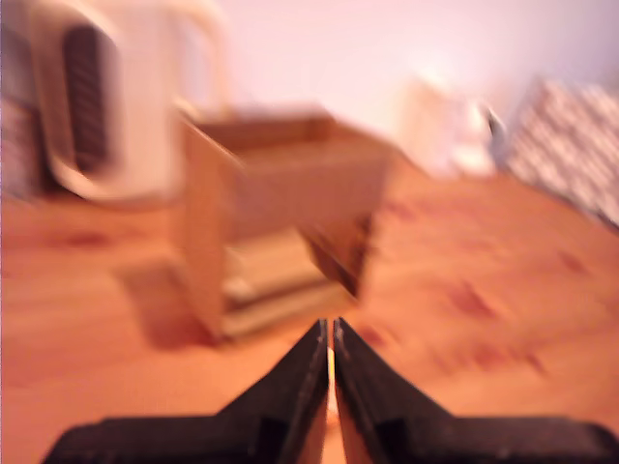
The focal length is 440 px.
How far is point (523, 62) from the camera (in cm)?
89.5
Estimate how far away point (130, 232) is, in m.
0.51
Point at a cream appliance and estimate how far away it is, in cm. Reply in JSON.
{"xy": [119, 63], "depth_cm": 48.2}
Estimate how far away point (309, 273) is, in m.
0.44
